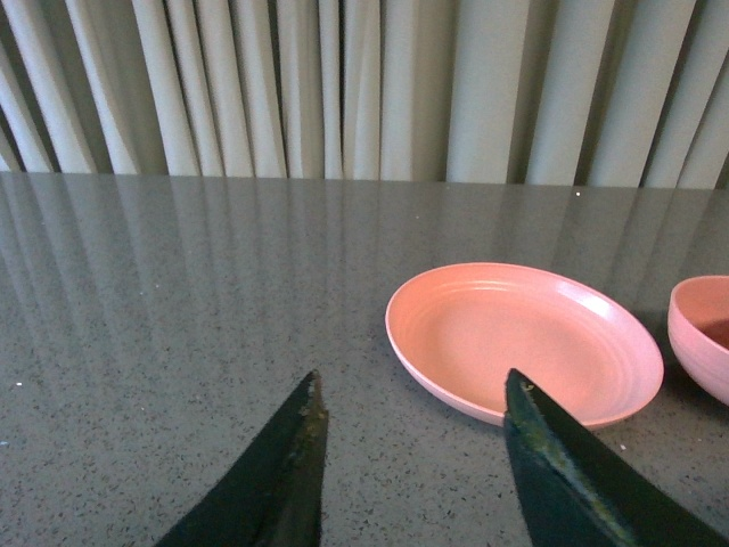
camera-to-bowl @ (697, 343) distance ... 28.6 centimeters
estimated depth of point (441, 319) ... 38.5 centimeters
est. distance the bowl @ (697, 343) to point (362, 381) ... 21.9 centimeters
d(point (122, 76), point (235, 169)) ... 21.4 centimeters
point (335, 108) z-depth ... 68.0 centimeters
